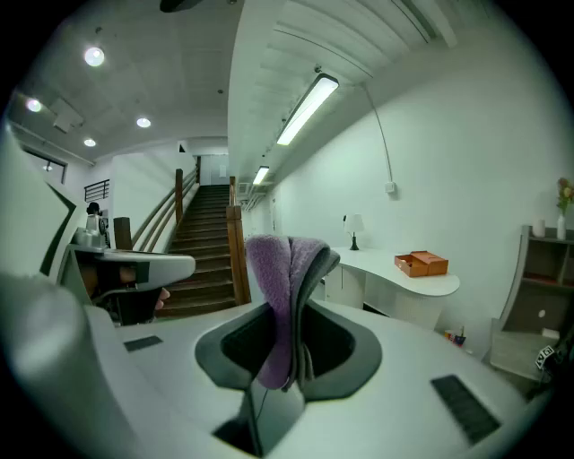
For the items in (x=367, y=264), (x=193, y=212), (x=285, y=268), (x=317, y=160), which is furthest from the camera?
(x=193, y=212)

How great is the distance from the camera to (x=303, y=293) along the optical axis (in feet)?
0.29

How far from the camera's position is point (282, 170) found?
3.23 meters

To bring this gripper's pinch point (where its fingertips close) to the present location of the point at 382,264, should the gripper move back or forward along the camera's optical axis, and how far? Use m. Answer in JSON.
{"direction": "forward", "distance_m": 0.678}

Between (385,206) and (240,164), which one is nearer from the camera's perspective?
(385,206)

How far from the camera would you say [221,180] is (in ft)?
13.83

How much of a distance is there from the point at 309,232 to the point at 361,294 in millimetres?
1370

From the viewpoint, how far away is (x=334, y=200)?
1621 millimetres

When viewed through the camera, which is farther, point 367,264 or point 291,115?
point 291,115

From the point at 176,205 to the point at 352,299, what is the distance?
11.848 feet

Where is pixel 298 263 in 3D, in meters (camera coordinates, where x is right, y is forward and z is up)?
(0.007, 0.095, -0.023)

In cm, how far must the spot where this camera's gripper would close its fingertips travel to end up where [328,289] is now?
118.1

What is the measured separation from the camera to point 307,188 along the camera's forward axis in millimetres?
2213

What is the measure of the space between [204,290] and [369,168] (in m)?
2.35

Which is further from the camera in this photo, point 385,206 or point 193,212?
point 193,212

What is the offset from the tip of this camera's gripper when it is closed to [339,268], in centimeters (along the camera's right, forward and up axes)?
(41.2, 91.5, -24.6)

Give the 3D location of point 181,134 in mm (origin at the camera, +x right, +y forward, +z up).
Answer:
(-3309, 2980, 3009)

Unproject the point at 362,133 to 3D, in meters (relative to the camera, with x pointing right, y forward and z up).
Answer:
(0.751, 1.092, 0.996)

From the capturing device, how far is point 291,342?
0.08m

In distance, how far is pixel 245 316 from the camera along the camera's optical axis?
2.87 inches

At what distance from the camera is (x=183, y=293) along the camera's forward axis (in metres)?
1.43

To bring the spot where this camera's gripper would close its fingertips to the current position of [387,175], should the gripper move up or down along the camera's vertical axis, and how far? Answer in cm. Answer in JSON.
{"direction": "up", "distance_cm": 53.1}

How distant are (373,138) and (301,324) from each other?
152.9 centimetres

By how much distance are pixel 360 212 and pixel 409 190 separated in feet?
1.74

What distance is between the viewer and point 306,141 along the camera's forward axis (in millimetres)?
2065

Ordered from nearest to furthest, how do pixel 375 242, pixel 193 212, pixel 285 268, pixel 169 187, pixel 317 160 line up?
pixel 285 268 → pixel 375 242 → pixel 317 160 → pixel 169 187 → pixel 193 212

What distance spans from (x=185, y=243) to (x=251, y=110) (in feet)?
7.67
